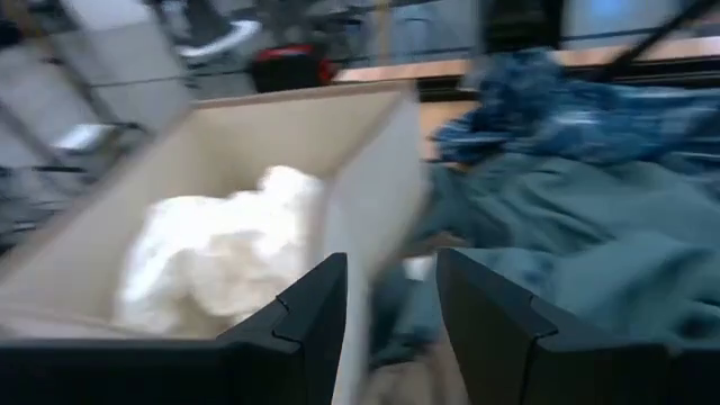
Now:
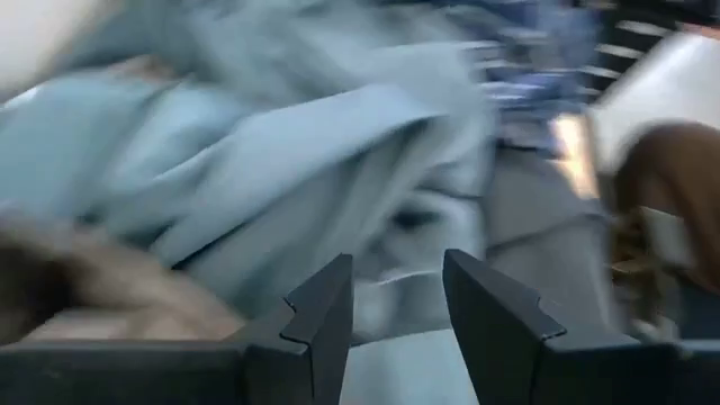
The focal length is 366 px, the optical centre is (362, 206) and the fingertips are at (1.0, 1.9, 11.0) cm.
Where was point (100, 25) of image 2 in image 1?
[424, 214]
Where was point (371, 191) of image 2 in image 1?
[656, 306]
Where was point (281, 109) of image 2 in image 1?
[574, 253]
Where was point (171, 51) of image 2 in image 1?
[460, 226]
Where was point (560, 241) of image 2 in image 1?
out of view
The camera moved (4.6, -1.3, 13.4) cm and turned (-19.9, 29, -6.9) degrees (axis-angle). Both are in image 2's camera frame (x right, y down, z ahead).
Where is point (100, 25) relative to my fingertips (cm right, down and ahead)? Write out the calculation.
In image 1: (424, 214)
Lens distortion: small
With the camera's turn undone = (424, 214) rotated by (19.9, -29, 6.9) degrees = (237, 73)
Shift in x = 237 - 100 = 137 px
Pixels from centre = 237 - 362 = -125 px
Depth = (focal length * move right - pixels from centre * move ahead) / shift = (366 * 4.6 - (-125) * 13.4) / 137 = (1683.6 - (-1675)) / 137 = 3358.6 / 137 = 24.5 cm
Right of the camera ~ -17.8 cm
Down from the camera ~ -12.3 cm
Offset = (right, down, depth) - fingertips = (-17.8, -12.3, 24.5) - (1.0, 1.9, 11.0) = (-18.8, -14.2, 13.5) cm
Is that point where the fingertips would close? no
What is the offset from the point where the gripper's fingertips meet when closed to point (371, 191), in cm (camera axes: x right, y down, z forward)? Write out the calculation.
In image 1: (656, 306)
Lens distortion: too large to triangulate
Depth ~ 18.2 cm
Right of the camera = (x - centre x) * depth / focal length = (371 - 362) * 18.2 / 366 = 0.4 cm
Down from the camera = (y - centre y) * depth / focal length = (191 - 206) * 18.2 / 366 = -0.7 cm
Offset = (right, down, depth) - fingertips = (0.4, -0.7, 18.2) - (1.0, 1.9, 11.0) = (-0.6, -2.6, 7.2) cm
Is that point where the fingertips would close? no
